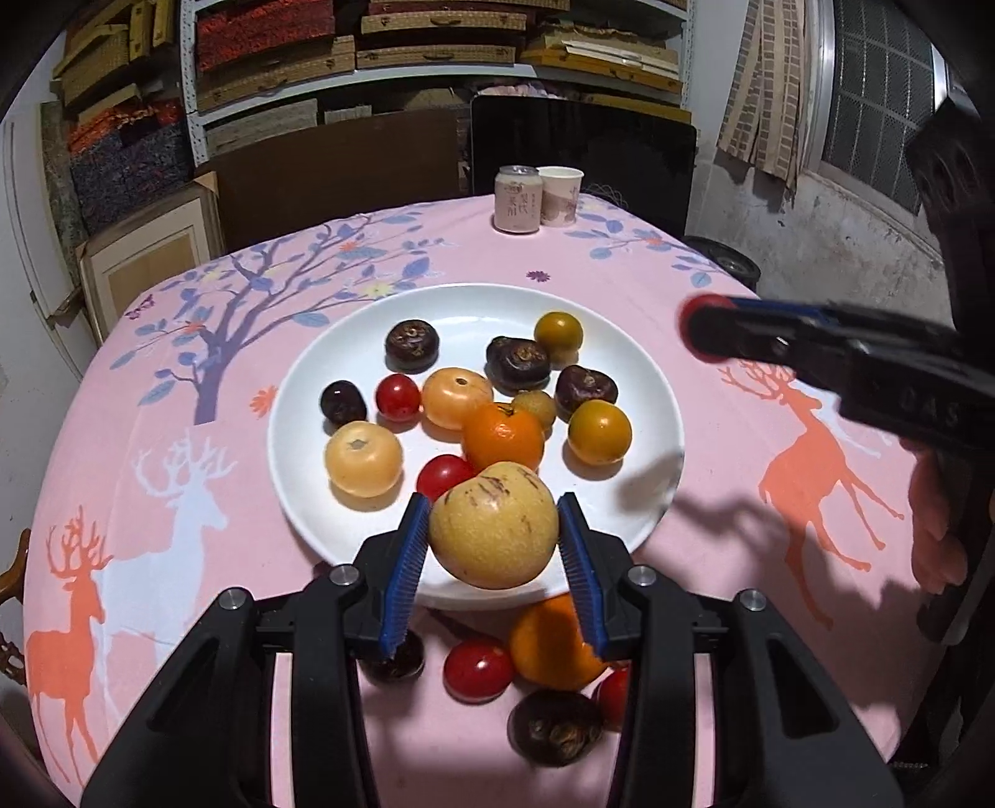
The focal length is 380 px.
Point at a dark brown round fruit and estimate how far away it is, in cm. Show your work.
Position in the image: (412, 340)
Opposite edges: (385, 346), (438, 346)
Apparent size = 438 - 385 = 53 px
Actual size ≈ 3.9 cm
Distance = focal length × actual size / apparent size = 380 × 3.9 / 53 = 28.0 cm
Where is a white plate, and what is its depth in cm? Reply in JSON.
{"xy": [627, 503], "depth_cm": 20.2}
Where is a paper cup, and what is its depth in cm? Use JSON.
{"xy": [561, 183], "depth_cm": 45.8}
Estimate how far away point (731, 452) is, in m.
0.242
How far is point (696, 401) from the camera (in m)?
0.276
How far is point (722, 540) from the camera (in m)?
0.196
